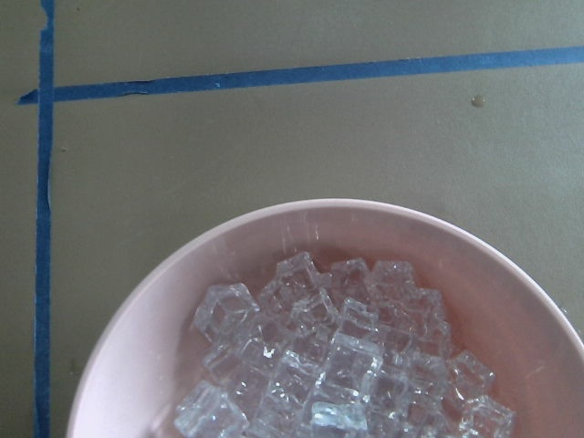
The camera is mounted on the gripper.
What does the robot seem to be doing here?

It seems to be getting ready to scoop or pick up clear cubes from a bowl.

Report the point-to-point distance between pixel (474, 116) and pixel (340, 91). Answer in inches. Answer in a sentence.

The vector from pixel (474, 116) to pixel (340, 91) has a length of 3.3 in.

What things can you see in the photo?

I can see a pink bowl, a pile of clear ice-like cubes, and strips of blue tape on a greyish surface.

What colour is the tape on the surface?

The tape is blue.

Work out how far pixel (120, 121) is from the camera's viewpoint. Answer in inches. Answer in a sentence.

Pixel (120, 121) appears at a camera distance of 10.7 in.

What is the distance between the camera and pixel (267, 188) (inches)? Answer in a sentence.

The range from the camera to pixel (267, 188) is 10.4 in.

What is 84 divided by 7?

It is 12.

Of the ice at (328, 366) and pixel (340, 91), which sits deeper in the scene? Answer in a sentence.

As for the ice at (328, 366) and pixel (340, 91), the farther away is pixel (340, 91).

